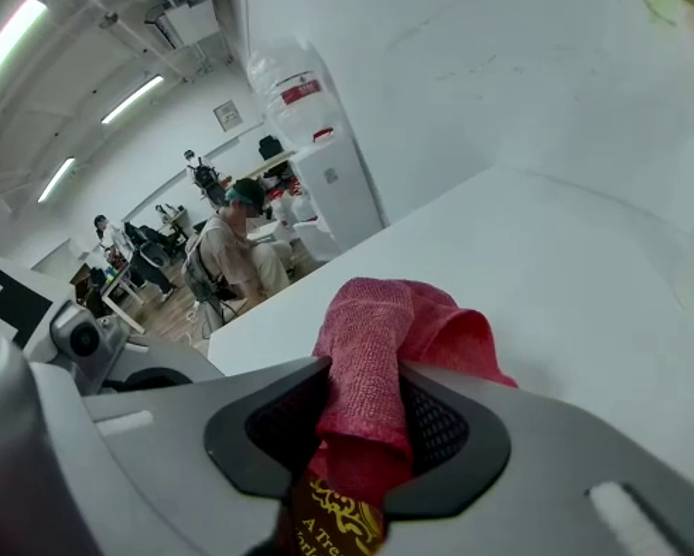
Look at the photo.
[request] Can you tell me whether the spot at pixel 444,99 or the spot at pixel 290,215 is closer to the camera?
[reply] the spot at pixel 444,99
[request] At what distance from the camera does the spot at pixel 492,328 appear (cm)?
[reply] about 15.8 cm
[request] Please report the distance between the lens and the spot at pixel 397,65. [cm]
[reply] about 36.1 cm
[request] What's the depth to the spot at pixel 404,375 (cm)?
[reply] about 8.4 cm
[request] Give me the range from the camera to the spot at pixel 270,137. [cm]
[reply] about 379.3 cm
[request] Where along the depth axis is the spot at pixel 393,297, counting from the camera (cm)?
[reply] about 11.8 cm
